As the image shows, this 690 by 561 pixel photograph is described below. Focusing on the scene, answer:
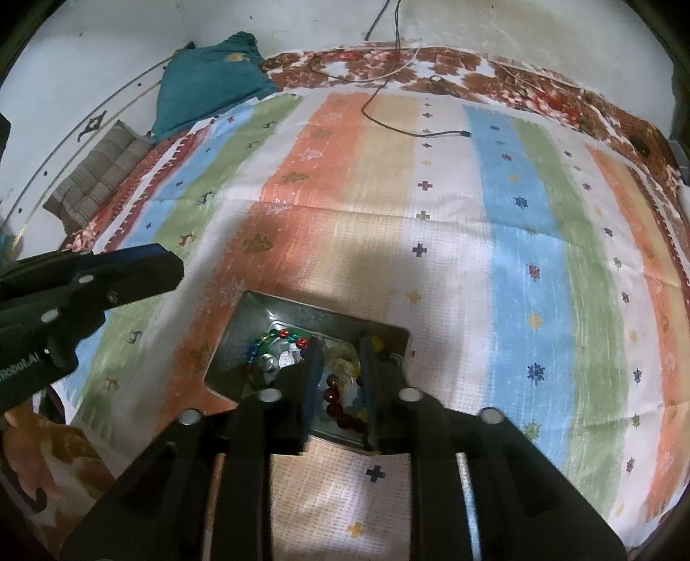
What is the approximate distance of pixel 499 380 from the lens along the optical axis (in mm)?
204

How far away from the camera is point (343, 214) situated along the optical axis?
1.073 feet

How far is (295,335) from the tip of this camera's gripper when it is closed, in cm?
12.8

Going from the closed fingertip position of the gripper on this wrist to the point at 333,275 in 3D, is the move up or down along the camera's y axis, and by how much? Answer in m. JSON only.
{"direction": "up", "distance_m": 0.045}

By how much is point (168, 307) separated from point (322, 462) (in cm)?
25.7

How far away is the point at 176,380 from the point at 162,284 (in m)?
0.204

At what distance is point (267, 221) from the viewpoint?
336 millimetres

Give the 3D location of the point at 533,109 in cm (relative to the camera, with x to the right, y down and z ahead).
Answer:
(51.3, -47.0, 46.3)

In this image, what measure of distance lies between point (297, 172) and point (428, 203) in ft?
0.668

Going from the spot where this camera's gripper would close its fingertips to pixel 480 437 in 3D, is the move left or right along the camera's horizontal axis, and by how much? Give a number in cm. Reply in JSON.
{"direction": "right", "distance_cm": 3.6}

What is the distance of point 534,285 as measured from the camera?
0.801 ft

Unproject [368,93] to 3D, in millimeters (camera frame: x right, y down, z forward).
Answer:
(58, -449, 513)

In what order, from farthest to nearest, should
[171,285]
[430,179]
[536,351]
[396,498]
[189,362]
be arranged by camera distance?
[430,179]
[189,362]
[536,351]
[396,498]
[171,285]

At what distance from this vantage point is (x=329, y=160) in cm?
38.9

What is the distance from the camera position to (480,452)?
0.052 meters

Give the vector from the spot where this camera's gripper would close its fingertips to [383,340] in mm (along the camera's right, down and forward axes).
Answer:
(29, 8, 73)

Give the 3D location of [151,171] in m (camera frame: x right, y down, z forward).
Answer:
(-0.488, -0.282, 0.495)

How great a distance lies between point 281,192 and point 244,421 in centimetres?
34.7

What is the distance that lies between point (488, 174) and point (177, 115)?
840 mm

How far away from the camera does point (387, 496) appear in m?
0.165

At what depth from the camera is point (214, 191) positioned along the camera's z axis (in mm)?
388

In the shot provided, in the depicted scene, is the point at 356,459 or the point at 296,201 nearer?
the point at 356,459

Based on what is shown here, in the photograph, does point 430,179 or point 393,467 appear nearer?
point 393,467

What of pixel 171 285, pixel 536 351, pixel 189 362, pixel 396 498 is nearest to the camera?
pixel 171 285

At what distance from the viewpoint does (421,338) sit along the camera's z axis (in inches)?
9.41

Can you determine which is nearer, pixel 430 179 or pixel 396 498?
pixel 396 498

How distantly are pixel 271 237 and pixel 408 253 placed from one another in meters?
0.167
